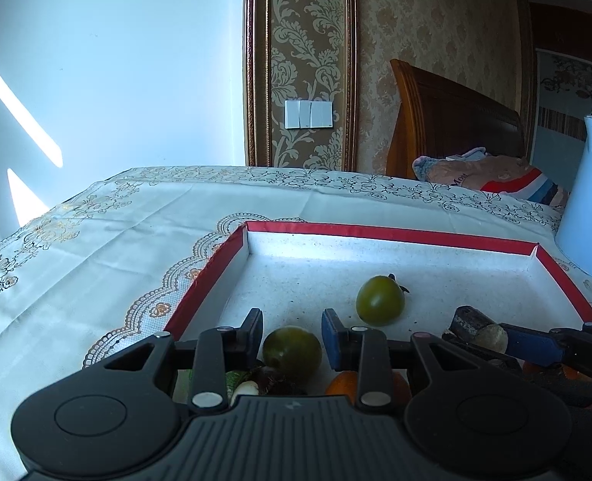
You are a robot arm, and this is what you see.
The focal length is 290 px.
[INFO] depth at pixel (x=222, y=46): 66.1 cm
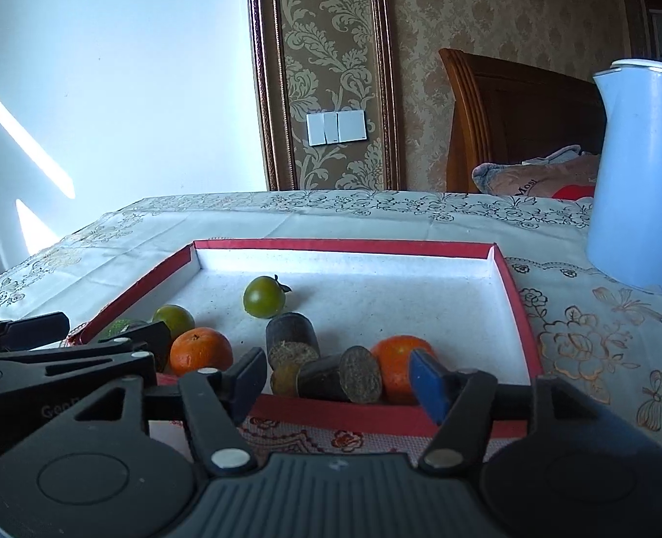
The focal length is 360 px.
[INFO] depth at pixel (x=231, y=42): 79.8 cm
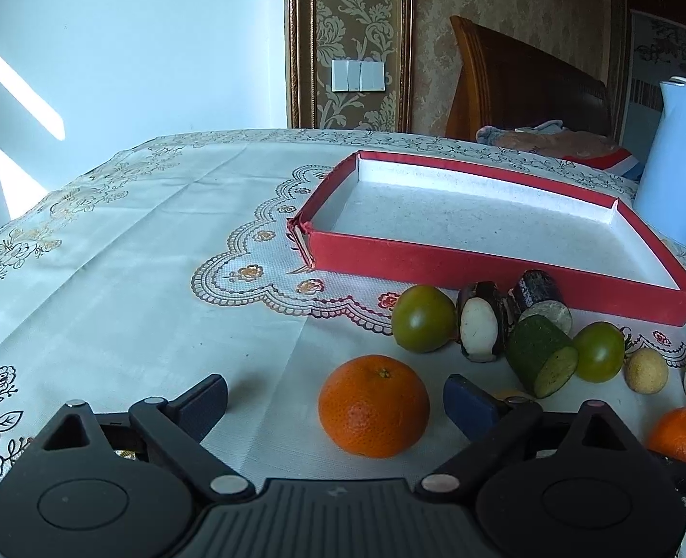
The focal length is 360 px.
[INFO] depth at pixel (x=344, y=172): 33.7 cm
